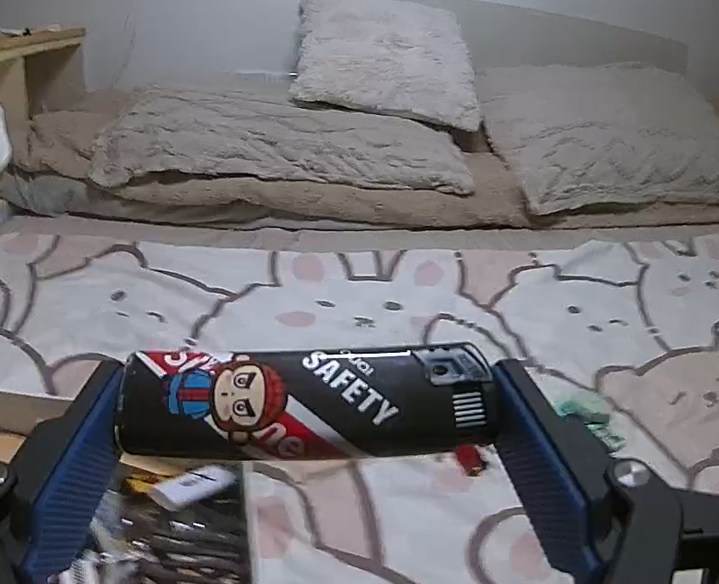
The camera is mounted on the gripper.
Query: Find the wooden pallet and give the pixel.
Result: I can't tell, because I don't see any wooden pallet.
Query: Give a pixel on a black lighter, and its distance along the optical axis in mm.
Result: (310,399), 105 millimetres
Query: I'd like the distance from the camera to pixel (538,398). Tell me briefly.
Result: I'd say 100 millimetres.
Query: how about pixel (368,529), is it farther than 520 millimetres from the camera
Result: No
